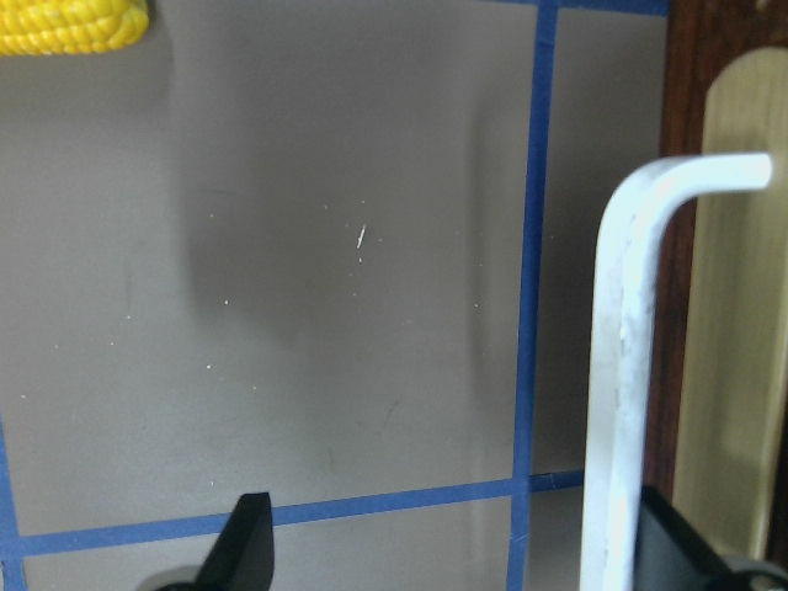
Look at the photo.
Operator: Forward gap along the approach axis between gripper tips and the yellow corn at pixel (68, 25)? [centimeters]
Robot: 3.7 cm from the fingertips.
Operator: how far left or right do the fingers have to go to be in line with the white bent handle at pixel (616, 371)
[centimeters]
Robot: That's 3.7 cm to the right.
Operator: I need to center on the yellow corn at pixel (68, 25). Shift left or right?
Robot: That's left.
